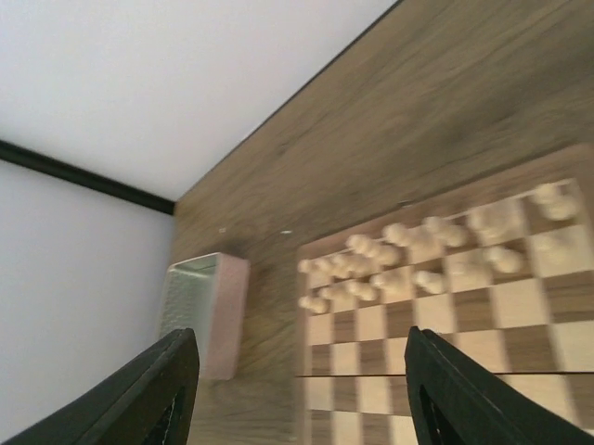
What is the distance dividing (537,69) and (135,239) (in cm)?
78.9

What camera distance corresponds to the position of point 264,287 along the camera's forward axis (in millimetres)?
500

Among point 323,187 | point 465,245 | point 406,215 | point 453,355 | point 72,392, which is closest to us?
point 453,355

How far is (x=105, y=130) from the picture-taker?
2.236 ft

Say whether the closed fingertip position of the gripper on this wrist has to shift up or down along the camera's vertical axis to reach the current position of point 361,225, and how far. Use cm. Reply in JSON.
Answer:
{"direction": "up", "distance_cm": 3.1}

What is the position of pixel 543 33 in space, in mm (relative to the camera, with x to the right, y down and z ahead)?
(216, -164, 312)

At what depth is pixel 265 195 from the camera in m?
0.572

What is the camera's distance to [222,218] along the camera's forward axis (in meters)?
0.658

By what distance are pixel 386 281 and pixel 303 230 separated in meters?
0.185

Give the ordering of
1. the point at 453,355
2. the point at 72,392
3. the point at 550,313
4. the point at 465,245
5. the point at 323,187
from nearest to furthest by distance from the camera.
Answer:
the point at 453,355 → the point at 550,313 → the point at 465,245 → the point at 323,187 → the point at 72,392

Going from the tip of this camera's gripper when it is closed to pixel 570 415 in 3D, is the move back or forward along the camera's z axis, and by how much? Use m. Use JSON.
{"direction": "forward", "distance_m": 0.110}

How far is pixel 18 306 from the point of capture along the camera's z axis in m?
0.627

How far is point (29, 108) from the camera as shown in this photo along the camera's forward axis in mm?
625

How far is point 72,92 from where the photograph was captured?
1.971 ft

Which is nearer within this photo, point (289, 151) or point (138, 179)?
point (289, 151)

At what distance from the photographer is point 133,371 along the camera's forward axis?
7.0 centimetres

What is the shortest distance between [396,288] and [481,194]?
10.2cm

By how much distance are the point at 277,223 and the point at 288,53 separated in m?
0.271

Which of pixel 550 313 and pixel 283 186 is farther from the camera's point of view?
pixel 283 186

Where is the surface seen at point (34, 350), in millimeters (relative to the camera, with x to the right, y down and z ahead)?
(-450, 222, 618)

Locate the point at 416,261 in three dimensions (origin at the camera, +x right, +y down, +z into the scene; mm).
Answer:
(103, 34, 309)

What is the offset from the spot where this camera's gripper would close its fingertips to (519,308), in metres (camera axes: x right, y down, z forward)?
(0.149, 0.023, 0.145)

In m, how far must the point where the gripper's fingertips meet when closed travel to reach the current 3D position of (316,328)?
0.286

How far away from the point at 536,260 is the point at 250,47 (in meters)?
0.485

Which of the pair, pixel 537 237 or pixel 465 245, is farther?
pixel 465 245

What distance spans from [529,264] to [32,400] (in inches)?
29.00

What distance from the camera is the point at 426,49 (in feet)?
1.342
